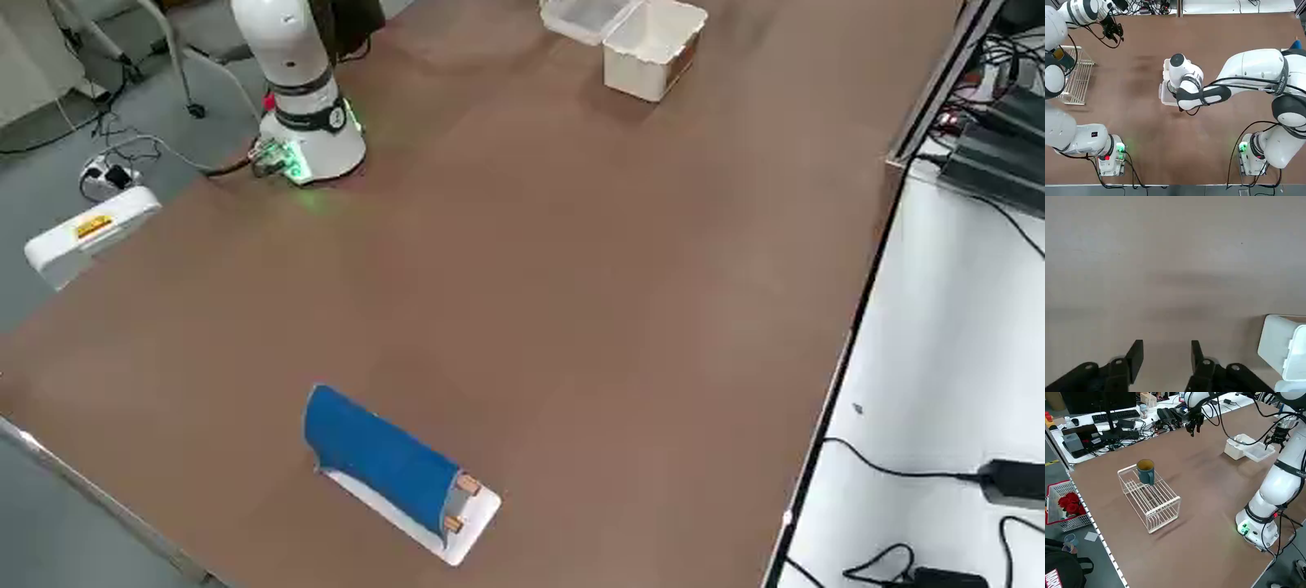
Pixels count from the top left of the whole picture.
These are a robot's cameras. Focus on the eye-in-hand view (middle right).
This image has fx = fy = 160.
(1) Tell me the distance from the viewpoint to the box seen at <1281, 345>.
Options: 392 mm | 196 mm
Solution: 392 mm
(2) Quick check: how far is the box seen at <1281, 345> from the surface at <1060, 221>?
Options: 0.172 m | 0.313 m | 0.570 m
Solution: 0.570 m
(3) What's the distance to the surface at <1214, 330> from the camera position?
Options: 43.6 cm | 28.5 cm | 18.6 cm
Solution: 43.6 cm
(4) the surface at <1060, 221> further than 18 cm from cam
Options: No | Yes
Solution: Yes
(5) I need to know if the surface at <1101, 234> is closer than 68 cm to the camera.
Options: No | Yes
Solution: Yes
